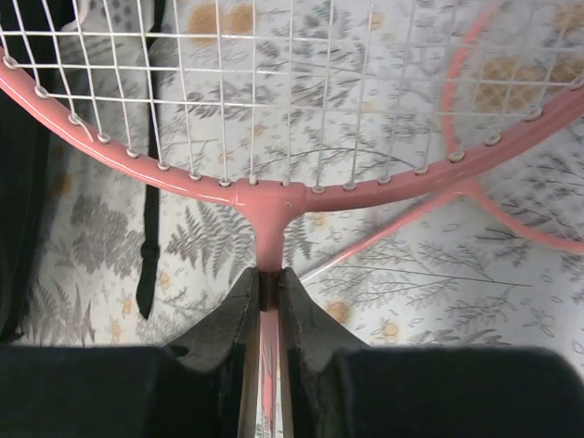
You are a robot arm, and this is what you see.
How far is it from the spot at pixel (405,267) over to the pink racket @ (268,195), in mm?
224 mm
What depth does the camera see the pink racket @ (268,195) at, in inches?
4.7 in
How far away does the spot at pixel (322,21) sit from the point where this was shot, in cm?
33.4 cm
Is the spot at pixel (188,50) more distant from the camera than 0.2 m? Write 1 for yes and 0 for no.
1
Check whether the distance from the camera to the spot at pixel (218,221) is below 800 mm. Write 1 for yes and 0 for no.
1
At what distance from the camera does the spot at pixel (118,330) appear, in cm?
43.5 cm
